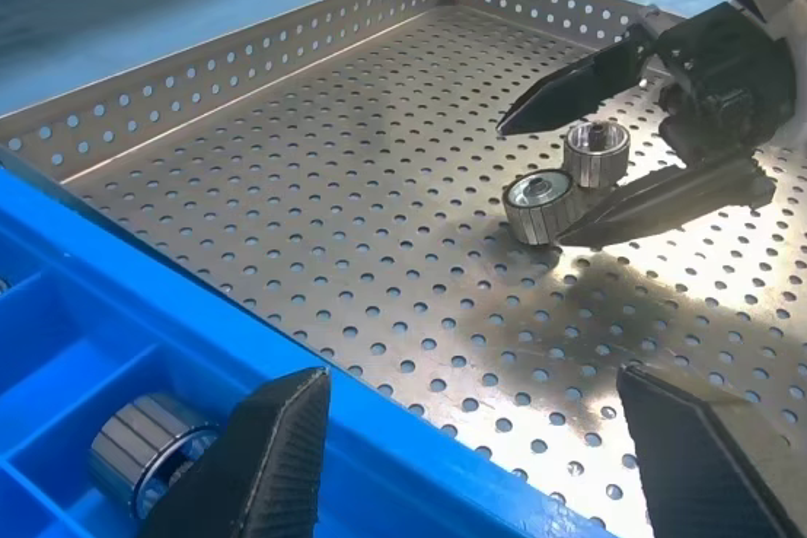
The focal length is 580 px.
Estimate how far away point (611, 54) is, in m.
0.257
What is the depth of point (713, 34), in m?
0.215
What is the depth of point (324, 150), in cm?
34.6
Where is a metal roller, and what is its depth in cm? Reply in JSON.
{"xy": [153, 441], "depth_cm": 15.7}
